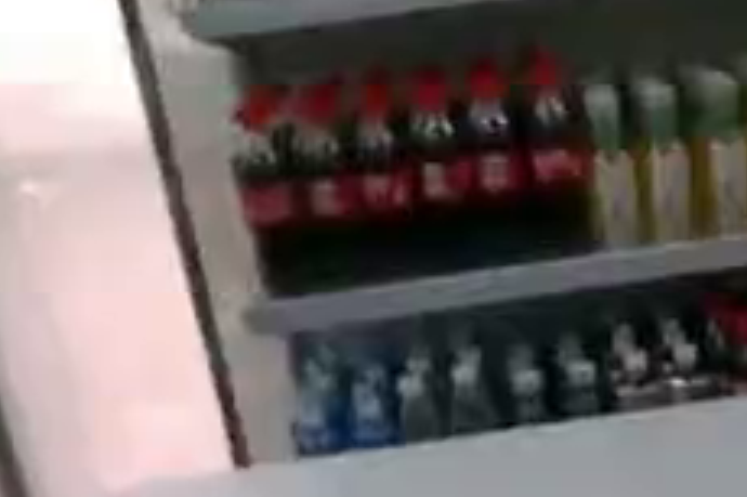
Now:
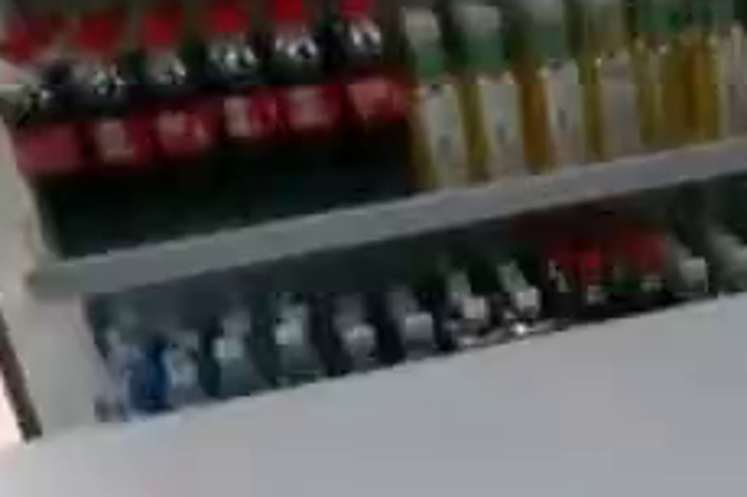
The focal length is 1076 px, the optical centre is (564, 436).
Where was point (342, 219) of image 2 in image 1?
[519, 274]
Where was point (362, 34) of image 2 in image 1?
[547, 108]
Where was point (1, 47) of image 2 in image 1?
[238, 115]
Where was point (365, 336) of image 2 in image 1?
[533, 379]
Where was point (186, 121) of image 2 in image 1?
[389, 182]
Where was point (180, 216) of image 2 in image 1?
[377, 265]
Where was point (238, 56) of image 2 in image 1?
[437, 126]
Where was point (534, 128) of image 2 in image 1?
[700, 196]
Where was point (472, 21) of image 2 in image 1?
[649, 97]
